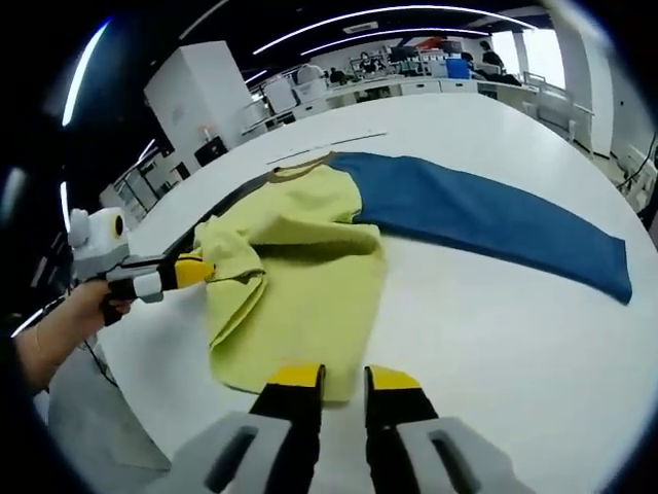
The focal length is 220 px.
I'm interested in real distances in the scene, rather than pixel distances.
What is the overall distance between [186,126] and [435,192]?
3.096 meters

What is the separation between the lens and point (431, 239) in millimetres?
171

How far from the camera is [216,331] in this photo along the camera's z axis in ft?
0.509

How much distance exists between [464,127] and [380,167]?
25.3 cm

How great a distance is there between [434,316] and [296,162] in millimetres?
407

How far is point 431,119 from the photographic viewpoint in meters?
0.387

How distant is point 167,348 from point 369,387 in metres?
0.251

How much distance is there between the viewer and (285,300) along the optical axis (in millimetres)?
171

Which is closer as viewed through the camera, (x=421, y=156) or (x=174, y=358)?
(x=174, y=358)

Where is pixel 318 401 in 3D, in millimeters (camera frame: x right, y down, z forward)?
(-9, 56, 76)

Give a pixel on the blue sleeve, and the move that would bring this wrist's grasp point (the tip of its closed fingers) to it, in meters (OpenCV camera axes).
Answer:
[483, 216], offset (0.121, -0.099, 0.036)

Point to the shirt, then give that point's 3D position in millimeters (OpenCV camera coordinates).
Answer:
(298, 257), at (-38, -6, 197)

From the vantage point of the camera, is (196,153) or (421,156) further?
(196,153)

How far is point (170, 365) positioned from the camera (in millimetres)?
169

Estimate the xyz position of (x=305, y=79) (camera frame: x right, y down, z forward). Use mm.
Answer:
(-612, -3345, 2833)

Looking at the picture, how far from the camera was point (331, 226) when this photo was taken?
0.174 metres

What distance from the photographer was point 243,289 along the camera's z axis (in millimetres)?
183

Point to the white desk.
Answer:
[494, 340]

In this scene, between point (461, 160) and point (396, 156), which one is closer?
point (461, 160)

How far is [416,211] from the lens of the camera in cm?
19.3
